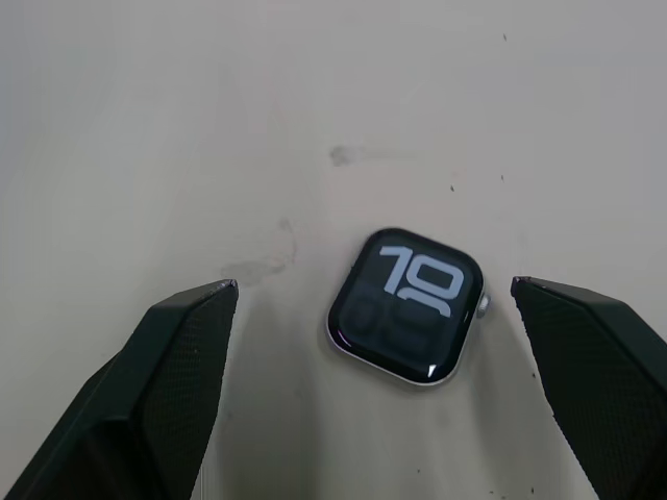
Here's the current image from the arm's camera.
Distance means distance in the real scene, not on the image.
distance between point (509, 456) and point (371, 277) = 5.2 cm.
distance between point (362, 426) and point (297, 229) = 5.6 cm.
distance between point (341, 441) and point (455, 300) = 4.4 cm.
